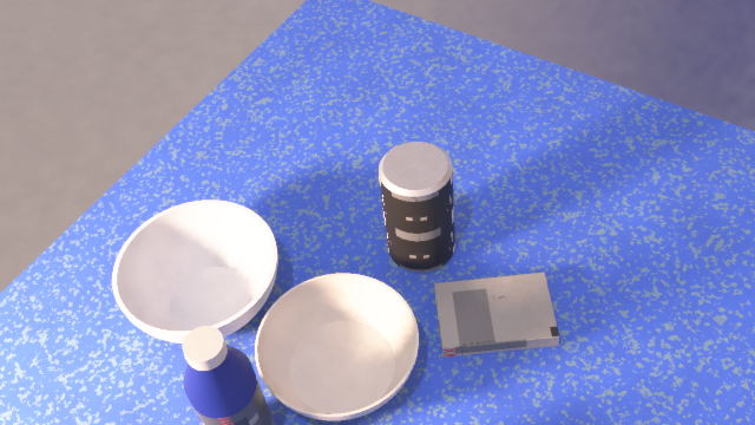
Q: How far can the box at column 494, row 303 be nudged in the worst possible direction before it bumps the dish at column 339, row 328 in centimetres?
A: 3 cm
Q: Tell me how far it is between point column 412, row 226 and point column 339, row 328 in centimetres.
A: 12 cm
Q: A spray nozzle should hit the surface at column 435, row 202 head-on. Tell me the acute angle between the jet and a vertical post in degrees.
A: 90 deg
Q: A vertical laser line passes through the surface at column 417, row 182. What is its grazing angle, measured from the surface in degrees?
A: 90 deg
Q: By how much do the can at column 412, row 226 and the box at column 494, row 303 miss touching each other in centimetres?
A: 2 cm
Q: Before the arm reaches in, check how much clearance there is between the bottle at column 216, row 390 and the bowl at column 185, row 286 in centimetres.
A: 5 cm
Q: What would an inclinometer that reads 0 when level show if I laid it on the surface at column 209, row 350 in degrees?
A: 1 deg
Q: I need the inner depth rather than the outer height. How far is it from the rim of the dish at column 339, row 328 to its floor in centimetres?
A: 4 cm
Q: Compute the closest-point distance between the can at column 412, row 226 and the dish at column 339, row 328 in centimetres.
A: 5 cm
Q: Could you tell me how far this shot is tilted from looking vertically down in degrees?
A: 40 deg
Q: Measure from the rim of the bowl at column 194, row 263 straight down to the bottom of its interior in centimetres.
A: 6 cm
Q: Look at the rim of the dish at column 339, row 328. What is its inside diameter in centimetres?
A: 14 cm
